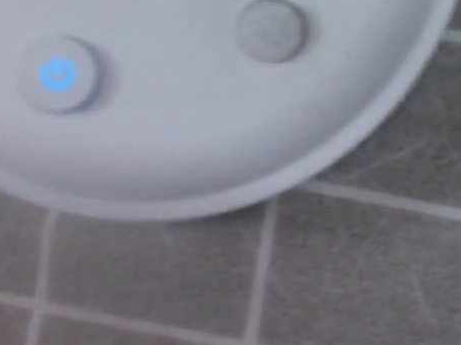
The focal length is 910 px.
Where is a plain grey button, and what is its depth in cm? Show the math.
Location: (270, 27)
Opposite edges: (236, 29), (307, 29)
Span in pixels = 307 − 236 = 71 px
Real span ≈ 1.3 cm
Distance = focal length × real span / span in pixels = 910 × 1.3 / 71 = 16.7 cm
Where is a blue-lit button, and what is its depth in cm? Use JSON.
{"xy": [59, 76], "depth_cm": 17.3}
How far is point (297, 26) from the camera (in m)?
0.171
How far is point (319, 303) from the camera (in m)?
0.198
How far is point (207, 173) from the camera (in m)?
0.174
